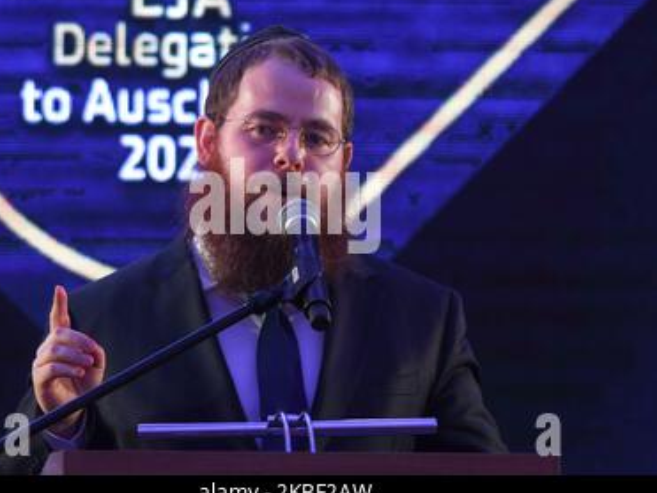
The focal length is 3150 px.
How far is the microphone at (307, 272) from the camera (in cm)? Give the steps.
Opposite edges: (298, 200), (325, 329)
Actual span across the line of sight ≈ 20.8 cm
Span in the image = √((325 − 298)² + (329 − 200)²) = 132 px
Distance from the camera = focal length × actual span / span in the image = 3150 × 20.8 / 132 = 496.4 cm
